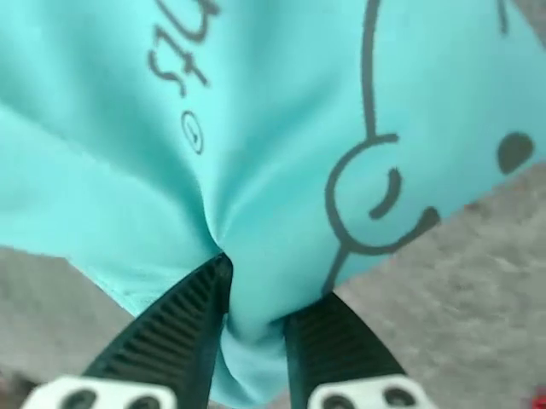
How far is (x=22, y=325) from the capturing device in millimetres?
204

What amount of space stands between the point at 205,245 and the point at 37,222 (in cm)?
6.4

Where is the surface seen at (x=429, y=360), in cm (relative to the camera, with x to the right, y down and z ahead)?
(7.9, 8.4, 20.7)

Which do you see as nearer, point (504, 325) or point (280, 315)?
point (280, 315)

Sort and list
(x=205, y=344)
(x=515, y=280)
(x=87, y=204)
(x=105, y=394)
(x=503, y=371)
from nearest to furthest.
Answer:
(x=105, y=394) < (x=205, y=344) < (x=87, y=204) < (x=515, y=280) < (x=503, y=371)

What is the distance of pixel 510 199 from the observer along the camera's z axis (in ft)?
0.463

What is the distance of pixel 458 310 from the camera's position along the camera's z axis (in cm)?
18.0

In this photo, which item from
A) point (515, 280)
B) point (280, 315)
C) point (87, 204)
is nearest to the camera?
point (280, 315)

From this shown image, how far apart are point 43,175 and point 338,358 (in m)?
0.116

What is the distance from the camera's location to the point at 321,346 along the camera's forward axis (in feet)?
0.300

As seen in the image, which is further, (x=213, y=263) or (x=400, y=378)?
(x=213, y=263)

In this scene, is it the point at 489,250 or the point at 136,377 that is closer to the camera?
the point at 136,377

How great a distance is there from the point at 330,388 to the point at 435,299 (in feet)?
0.387

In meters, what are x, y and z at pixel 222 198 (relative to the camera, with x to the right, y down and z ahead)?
(-0.020, -0.002, 0.129)

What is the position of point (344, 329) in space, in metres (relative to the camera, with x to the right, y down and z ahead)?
(0.016, 0.031, 0.097)

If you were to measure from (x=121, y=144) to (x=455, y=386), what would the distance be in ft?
0.718

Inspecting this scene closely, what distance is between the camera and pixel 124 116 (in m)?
0.124

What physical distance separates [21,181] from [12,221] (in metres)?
0.020

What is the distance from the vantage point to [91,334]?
8.11 inches

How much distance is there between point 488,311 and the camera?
0.180 meters

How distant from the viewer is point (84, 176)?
5.31 inches

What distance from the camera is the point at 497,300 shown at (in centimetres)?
17.5

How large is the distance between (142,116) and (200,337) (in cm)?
7.3
